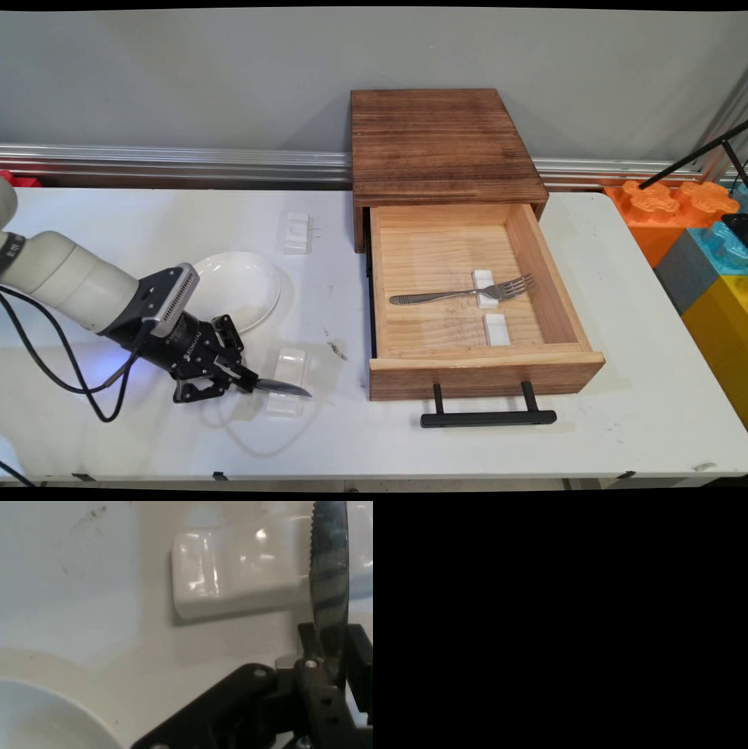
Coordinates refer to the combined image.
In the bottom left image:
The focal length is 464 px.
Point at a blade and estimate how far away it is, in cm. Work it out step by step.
Position in the image: (331, 544)
Edge pixels: (311, 536), (348, 537)
Apparent span = √((348 - 311)² + (537 - 536)²) = 37 px
True span ≈ 1.4 cm
Distance = focal length × true span / apparent span = 464 × 1.4 / 37 = 17.6 cm
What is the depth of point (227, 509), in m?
0.26
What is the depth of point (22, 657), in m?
0.23
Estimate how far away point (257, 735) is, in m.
0.13
